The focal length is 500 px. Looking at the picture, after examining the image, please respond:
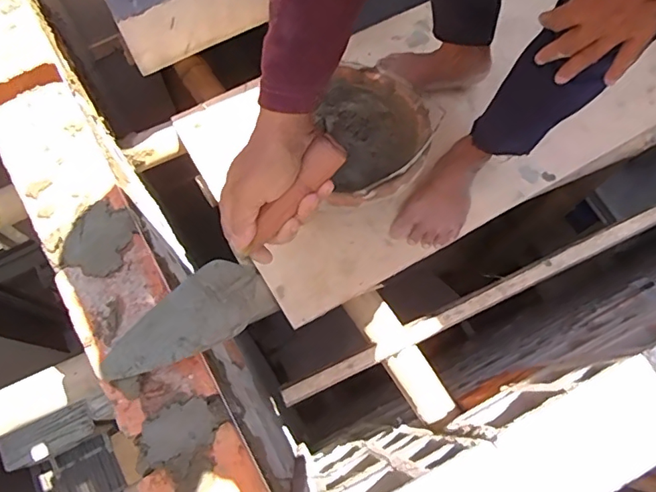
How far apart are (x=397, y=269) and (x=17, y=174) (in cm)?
58.9

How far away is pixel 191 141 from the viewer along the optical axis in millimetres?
907

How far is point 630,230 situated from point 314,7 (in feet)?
2.774

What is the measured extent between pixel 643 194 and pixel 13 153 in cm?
176.5

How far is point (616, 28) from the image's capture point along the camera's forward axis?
0.483 m

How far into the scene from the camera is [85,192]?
20.90 inches

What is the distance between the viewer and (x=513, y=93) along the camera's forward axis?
73.0cm

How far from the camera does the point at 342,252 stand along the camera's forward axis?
867 mm

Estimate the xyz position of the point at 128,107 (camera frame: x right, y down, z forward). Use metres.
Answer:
(-0.461, -0.319, 1.120)

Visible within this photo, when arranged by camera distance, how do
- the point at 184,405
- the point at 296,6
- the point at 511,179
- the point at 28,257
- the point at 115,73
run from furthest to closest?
the point at 28,257 → the point at 115,73 → the point at 511,179 → the point at 184,405 → the point at 296,6

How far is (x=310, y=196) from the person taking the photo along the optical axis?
0.425 metres

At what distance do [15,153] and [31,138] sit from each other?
24 mm

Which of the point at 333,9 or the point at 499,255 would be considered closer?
the point at 333,9

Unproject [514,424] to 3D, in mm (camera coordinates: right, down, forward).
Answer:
(200, 193, 560)

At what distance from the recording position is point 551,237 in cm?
200.3

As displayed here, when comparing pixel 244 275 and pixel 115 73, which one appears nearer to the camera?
pixel 244 275

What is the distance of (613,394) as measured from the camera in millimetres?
580

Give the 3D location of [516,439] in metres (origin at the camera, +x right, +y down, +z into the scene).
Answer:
(0.199, 0.205, 0.551)

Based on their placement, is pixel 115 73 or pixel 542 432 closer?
pixel 542 432

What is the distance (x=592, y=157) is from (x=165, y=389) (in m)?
0.872

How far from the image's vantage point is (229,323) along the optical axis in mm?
453

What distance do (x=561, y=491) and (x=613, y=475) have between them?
59 millimetres

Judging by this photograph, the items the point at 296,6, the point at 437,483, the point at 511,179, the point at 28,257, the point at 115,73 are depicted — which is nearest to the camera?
the point at 296,6
